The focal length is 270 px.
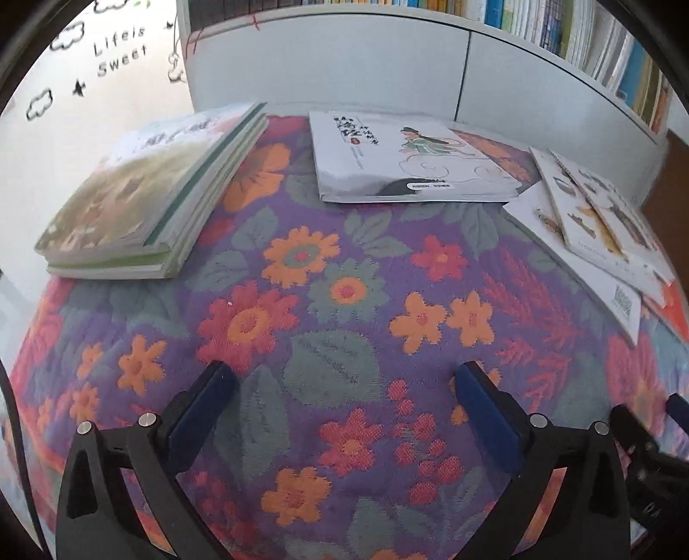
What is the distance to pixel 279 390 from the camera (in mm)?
85

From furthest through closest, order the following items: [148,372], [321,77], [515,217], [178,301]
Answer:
[321,77]
[515,217]
[178,301]
[148,372]

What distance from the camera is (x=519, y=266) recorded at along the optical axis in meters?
0.121

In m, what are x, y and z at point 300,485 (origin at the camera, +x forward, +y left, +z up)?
(0.065, 0.013, -0.062)

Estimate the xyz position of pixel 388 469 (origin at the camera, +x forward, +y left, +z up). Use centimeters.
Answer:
(6.9, -1.5, -5.7)

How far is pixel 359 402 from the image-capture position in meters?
0.083

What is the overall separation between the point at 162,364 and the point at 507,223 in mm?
200

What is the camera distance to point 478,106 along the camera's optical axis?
308 millimetres

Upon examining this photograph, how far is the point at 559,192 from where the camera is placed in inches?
6.39

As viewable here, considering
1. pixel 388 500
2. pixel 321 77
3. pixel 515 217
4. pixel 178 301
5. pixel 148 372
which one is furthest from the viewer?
pixel 321 77

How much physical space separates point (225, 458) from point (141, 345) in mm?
63

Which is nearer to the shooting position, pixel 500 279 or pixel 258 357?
pixel 258 357

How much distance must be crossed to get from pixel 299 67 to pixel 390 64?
0.148 meters

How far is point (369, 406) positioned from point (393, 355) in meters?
0.021

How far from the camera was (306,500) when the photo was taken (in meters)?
0.062

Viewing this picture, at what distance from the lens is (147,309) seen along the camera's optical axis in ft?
0.333

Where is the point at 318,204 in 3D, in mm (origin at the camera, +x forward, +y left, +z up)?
(145, 13, 47)

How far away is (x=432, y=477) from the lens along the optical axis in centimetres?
6.6

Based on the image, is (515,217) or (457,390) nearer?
(457,390)

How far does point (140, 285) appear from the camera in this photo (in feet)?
0.362

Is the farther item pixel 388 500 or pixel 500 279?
pixel 500 279

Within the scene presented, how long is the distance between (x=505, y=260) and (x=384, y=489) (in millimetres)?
122

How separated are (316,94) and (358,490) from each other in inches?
19.17
